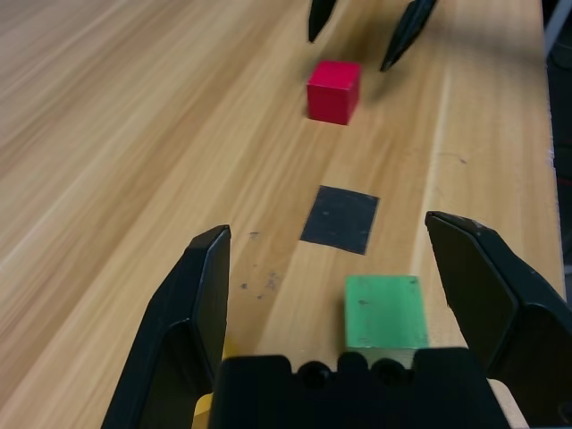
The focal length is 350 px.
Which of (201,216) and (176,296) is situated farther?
(201,216)

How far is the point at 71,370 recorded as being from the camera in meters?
0.23

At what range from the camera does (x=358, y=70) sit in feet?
1.05

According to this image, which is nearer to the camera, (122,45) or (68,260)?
(68,260)

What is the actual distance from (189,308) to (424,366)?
0.165ft

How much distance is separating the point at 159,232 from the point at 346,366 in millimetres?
251

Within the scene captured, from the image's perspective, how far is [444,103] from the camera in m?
0.33

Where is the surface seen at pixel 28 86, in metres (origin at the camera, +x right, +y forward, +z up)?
(-0.324, 0.437, 0.163)

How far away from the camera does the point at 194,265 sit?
0.308 feet

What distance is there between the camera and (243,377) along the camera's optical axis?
6.1 centimetres

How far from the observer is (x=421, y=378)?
58mm

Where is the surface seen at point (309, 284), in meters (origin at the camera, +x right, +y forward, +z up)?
(0.016, 0.243, -0.047)

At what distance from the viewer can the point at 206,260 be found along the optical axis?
0.10 m

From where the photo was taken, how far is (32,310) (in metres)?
0.26

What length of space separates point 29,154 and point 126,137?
0.339 feet

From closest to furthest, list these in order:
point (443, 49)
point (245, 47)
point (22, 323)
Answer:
point (22, 323)
point (443, 49)
point (245, 47)

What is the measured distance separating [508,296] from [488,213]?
206mm

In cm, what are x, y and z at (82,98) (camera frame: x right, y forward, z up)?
(-24.0, 41.1, 13.8)

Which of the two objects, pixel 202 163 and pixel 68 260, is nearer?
pixel 68 260

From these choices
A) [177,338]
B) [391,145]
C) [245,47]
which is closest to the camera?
[177,338]

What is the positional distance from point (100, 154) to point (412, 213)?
30.0 cm

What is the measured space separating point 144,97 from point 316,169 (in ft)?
0.75

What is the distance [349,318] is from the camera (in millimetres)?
186
